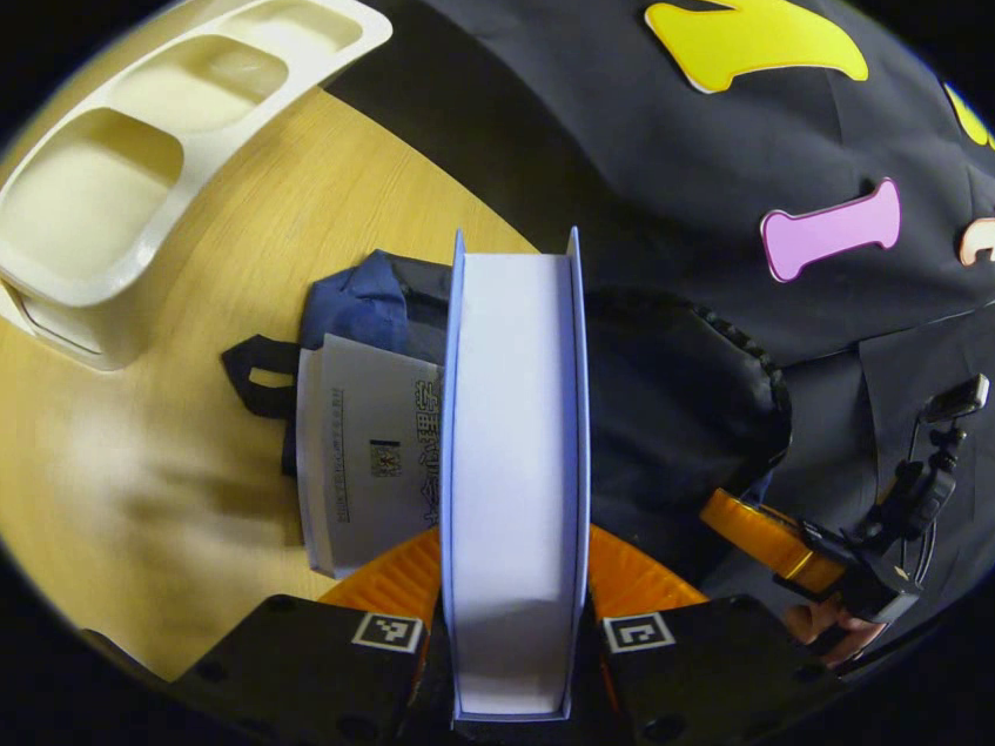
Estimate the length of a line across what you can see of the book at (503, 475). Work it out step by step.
Physical span ≈ 4.4 cm
Edge pixels: (441, 475), (589, 475)
Apparent span = 589 - 441 = 148 px
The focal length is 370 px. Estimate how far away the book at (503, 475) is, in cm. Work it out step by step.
Distance from the camera = focal length × physical span / apparent span = 370 × 4.4 / 148 = 11.0 cm
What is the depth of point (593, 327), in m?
0.255
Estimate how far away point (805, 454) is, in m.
0.527
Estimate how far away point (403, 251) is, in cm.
35.5
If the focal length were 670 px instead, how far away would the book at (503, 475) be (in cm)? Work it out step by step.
Distance from the camera = focal length × physical span / apparent span = 670 × 4.4 / 148 = 19.9 cm
